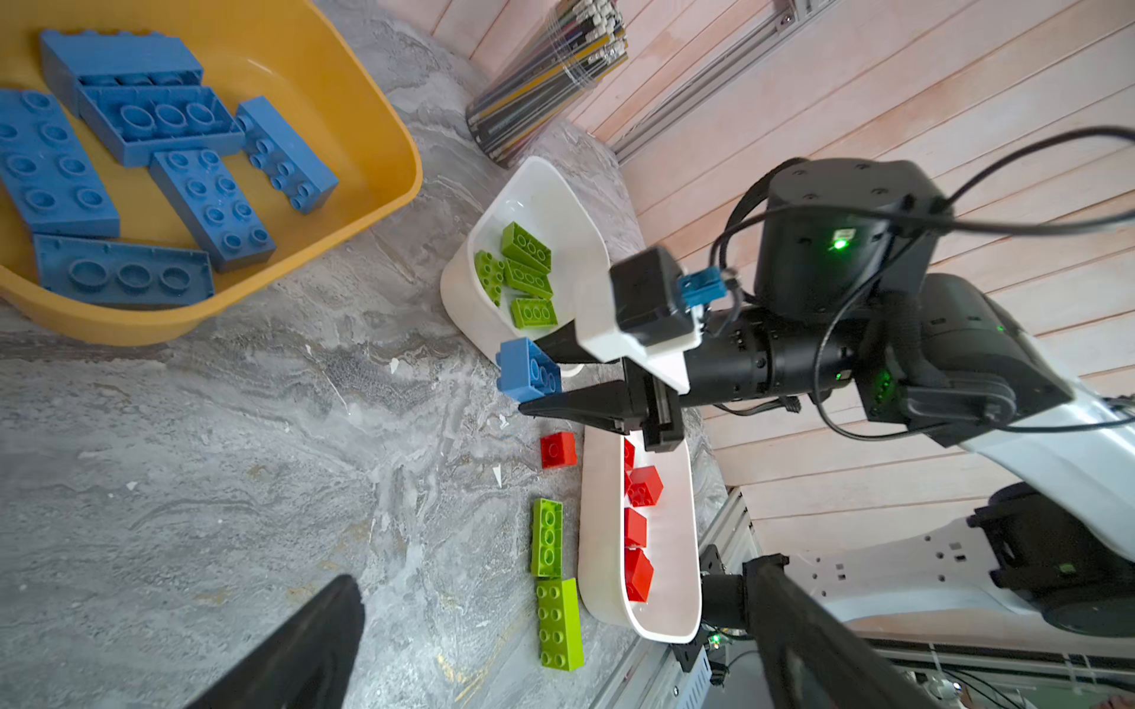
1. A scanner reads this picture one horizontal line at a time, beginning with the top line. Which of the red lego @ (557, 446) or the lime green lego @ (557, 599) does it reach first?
the red lego
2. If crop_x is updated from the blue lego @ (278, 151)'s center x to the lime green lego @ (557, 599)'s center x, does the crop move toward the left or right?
right
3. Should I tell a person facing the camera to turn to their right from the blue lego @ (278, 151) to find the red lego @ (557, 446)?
no
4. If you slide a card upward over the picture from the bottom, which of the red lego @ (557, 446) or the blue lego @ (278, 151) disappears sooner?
the red lego
